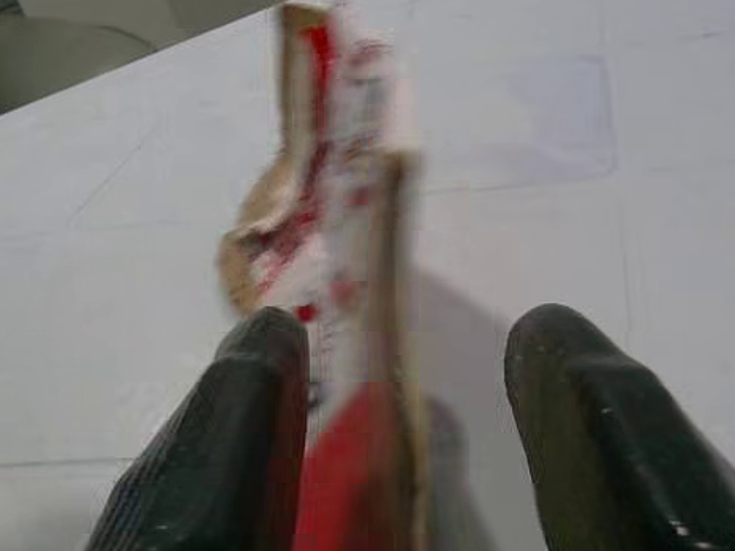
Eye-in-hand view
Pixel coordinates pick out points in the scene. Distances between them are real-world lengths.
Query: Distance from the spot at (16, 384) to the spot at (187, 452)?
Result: ~164 mm
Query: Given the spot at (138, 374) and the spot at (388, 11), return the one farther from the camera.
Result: That's the spot at (388, 11).
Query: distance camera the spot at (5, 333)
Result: Close to 219 mm.
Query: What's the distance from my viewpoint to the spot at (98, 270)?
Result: Approximately 238 mm.
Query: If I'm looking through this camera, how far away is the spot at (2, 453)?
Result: Somewhere near 177 mm.
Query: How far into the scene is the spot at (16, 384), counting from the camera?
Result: Looks like 198 mm.
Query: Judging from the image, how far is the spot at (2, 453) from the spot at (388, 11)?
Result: Somewhere around 326 mm.
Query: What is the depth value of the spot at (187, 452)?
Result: Depth: 64 mm.
